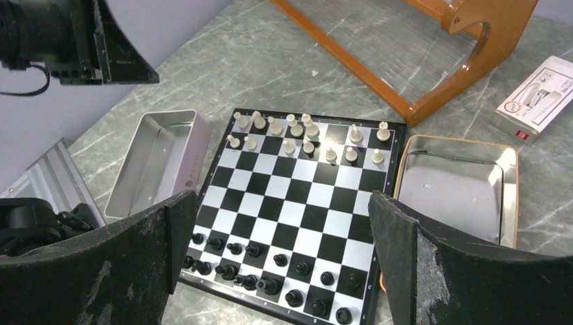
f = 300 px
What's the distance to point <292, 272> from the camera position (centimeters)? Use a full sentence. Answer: Seen from the camera, point <292, 272> lies at a depth of 36.7 centimeters.
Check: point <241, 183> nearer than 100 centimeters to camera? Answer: yes
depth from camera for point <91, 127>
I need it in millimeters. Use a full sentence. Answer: In camera coordinates, point <91, 127> has a depth of 641 millimeters.
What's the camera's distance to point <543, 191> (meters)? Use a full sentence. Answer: The depth of point <543, 191> is 0.338 meters.
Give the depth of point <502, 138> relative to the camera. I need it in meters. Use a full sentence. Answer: The distance from the camera to point <502, 138> is 0.378 meters.
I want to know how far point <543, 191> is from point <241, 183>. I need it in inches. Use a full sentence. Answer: distance from point <543, 191> to point <241, 183> is roughly 15.1 inches
